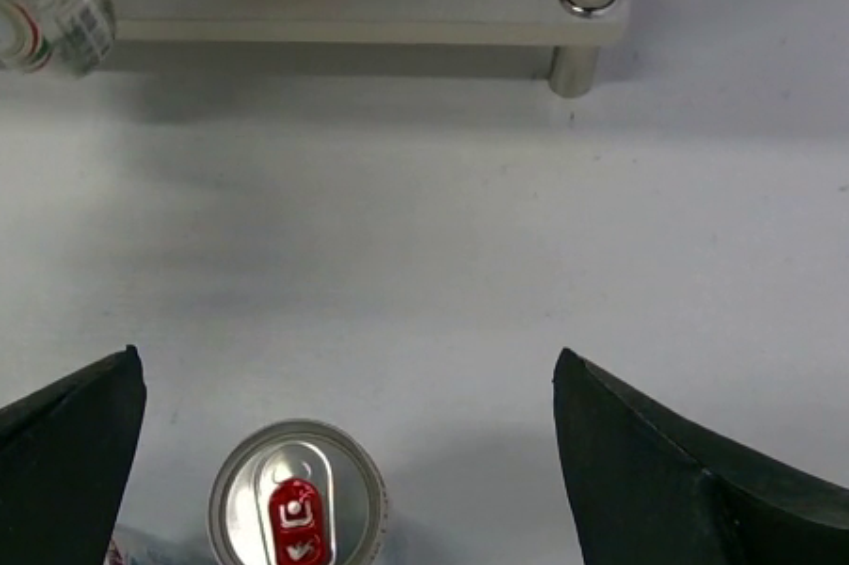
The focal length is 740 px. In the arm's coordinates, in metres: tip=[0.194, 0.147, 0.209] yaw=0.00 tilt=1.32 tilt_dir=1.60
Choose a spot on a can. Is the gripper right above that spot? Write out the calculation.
Can: pixel (300, 501)
Going straight down, the gripper lands at: (413, 521)
Error right in the image ~ -0.023 m
Error up in the image ~ -0.013 m (measured parallel to the ground, though from here the point appears above the landing spot)
Image right, in the arm's axes = (cos(yaw), sin(yaw)) = (cos(0.00), sin(0.00)) = (1.000, 0.000)
Image up, in the arm's axes = (-sin(yaw), cos(yaw)) = (0.000, 1.000)
Move = error right * image right + error up * image up = -0.023 * (1.000, 0.000) + (-0.013) * (0.000, 1.000) = (-0.023, -0.013) m
New position = tip + move = (0.194, 0.147) + (-0.023, -0.013) = (0.171, 0.134) m
Distance to move = sqrt((-0.023)**2 + (-0.013)**2) = 0.026 m
Lined up (within 0.02 m)? 0.026 >= 0.02, so no
